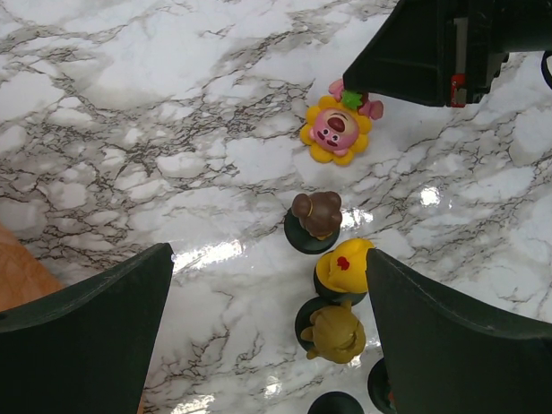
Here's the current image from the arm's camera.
- Depth estimate for the brown toy near (316,214), please. Answer in mm. Roughly is fine. Just the number.
= 242
- Kindly provide the distance between the olive-brown toy near (335,332) and the spot at pixel (306,83). Answer in mm. Roughly is fine. Just the number.
= 214
- Does the yellow toy near (345,266) appear deeper in the image than the spot at pixel (434,269)? (Y/N)
= N
- In this picture, how far from the camera is the spot at pixel (52,46) in mm? Roughly is fine. Just the number.
= 311
